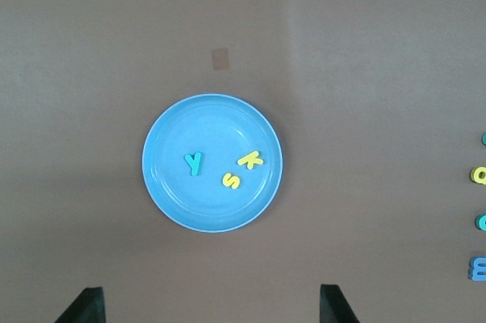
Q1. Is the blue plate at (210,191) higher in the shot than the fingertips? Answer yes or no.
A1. Yes

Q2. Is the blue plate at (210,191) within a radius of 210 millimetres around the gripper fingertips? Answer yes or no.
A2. No

